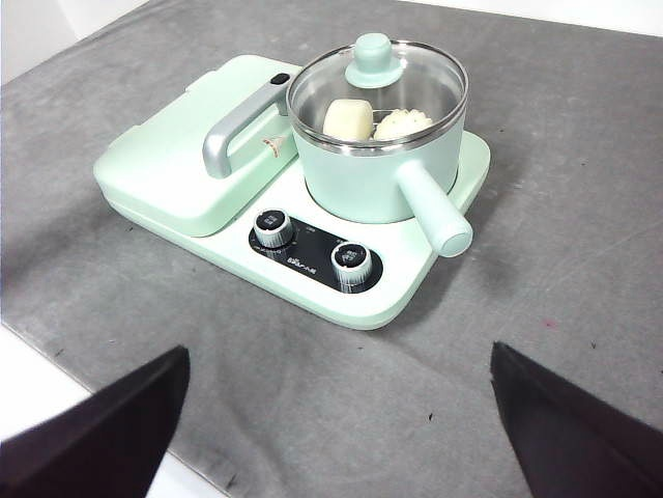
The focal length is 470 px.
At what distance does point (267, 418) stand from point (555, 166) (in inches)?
15.85

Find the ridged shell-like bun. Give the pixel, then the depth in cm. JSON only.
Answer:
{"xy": [403, 123], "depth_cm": 41.6}

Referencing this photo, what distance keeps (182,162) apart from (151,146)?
0.164 ft

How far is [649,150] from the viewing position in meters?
0.521

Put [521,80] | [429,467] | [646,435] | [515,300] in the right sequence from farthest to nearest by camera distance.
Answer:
[521,80] > [515,300] > [429,467] > [646,435]

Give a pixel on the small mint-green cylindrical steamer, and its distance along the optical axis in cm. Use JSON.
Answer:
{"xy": [378, 145], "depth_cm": 36.0}

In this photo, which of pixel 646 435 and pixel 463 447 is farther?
pixel 463 447

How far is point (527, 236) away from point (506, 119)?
192mm

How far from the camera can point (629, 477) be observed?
7.1 centimetres

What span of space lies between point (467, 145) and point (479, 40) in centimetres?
32.7

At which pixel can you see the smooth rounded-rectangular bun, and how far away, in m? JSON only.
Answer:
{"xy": [349, 118], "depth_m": 0.429}

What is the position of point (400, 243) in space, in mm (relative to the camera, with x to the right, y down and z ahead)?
(53, -4, 408)

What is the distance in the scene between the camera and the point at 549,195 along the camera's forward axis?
1.628 ft

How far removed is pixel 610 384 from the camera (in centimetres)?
36.4

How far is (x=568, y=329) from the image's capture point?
0.397m

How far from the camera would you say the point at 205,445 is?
0.370 metres

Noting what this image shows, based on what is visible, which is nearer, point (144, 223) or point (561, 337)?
point (561, 337)

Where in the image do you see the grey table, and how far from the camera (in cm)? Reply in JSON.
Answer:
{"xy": [580, 156], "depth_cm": 52.9}

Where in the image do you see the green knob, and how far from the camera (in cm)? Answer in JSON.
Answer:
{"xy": [373, 57], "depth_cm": 37.2}

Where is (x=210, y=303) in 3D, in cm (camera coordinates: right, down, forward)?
(-12.6, 5.4, 45.7)

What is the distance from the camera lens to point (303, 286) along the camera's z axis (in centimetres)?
39.1

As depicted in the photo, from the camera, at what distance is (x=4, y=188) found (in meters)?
0.615
